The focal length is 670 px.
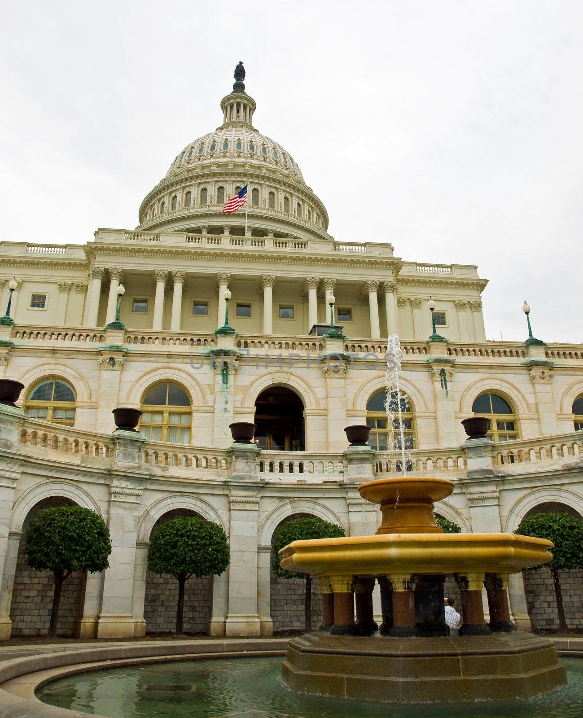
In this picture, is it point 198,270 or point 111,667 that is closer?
point 111,667

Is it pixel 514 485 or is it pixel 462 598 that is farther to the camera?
pixel 514 485

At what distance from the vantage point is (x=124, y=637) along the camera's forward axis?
67.1 ft

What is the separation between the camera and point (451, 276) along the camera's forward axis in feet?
249

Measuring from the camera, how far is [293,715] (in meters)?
9.68

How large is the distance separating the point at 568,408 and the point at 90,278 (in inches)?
2008

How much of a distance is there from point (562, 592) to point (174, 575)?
13.5 metres

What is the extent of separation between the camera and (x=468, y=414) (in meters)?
32.9

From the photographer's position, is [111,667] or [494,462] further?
[494,462]

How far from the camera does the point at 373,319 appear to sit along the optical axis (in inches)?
2672

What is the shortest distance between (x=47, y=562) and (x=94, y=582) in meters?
2.46

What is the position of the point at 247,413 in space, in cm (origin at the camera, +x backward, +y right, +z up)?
(-3189, -213, -259)

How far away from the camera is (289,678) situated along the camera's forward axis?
12195mm

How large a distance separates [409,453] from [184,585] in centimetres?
947

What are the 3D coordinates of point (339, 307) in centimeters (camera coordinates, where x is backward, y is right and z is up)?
(-7206, 520, 557)

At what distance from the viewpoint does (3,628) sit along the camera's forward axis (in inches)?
727

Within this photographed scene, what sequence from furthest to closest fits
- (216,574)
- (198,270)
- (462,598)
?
(198,270), (216,574), (462,598)

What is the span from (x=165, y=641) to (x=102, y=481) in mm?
5549

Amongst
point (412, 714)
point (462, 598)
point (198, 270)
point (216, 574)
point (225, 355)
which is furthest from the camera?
point (198, 270)

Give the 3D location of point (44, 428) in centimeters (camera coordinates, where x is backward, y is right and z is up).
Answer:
(-2066, -768, -215)

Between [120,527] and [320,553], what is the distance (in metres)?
11.3

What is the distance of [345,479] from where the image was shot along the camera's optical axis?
24.3m

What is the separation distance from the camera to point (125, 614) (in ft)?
68.4
